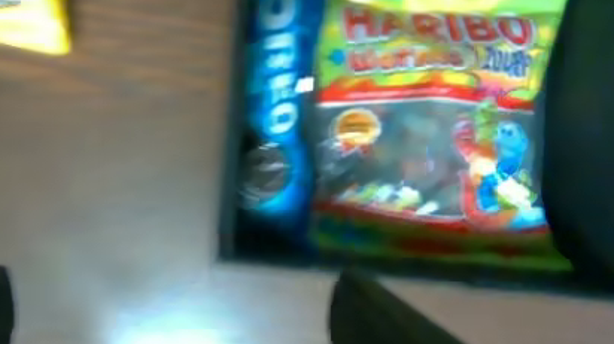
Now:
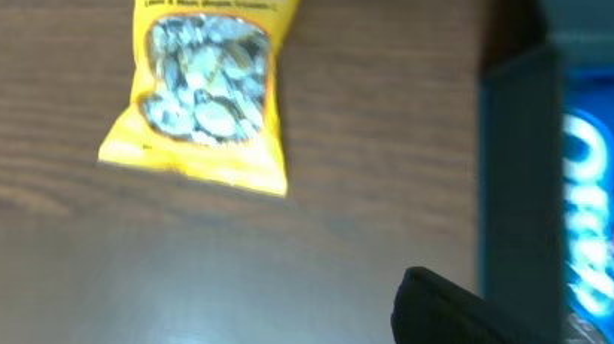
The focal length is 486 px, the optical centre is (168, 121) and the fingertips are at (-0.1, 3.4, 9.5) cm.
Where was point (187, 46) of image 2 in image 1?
out of view
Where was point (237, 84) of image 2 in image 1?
out of view
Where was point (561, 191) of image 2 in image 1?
[258, 41]
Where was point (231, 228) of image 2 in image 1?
[23, 90]
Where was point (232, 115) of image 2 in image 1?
out of view
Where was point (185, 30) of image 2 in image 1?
out of view
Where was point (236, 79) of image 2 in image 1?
out of view
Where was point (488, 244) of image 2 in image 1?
[231, 102]
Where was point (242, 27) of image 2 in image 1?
out of view
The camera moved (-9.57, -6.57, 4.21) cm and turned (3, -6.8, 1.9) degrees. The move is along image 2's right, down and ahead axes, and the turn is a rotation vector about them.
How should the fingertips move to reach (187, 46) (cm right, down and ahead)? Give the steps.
Same point in image 1: out of view, so can't triangulate
Estimated depth ≈ 28.1 cm
Right of the camera = (x − centre x) × depth / focal length = (187 − 168) × 28.1 / 486 = 1.1 cm
Down from the camera = (y − centre y) × depth / focal length = (46 − 121) × 28.1 / 486 = -4.3 cm
Offset = (right, down, depth) − fingertips = (1.1, -4.3, 28.1) − (-0.1, 3.4, 9.5) = (1.2, -7.7, 18.6) cm
Between the fingers? no
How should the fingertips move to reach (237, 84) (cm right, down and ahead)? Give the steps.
Same point in image 1: out of view, so can't triangulate
Estimated depth ≈ 27.3 cm
Right of the camera = (x − centre x) × depth / focal length = (237 − 168) × 27.3 / 486 = 3.9 cm
Down from the camera = (y − centre y) × depth / focal length = (84 − 121) × 27.3 / 486 = -2.1 cm
Offset = (right, down, depth) − fingertips = (3.9, -2.1, 27.3) − (-0.1, 3.4, 9.5) = (4.0, -5.5, 17.8) cm
Between the fingers? no
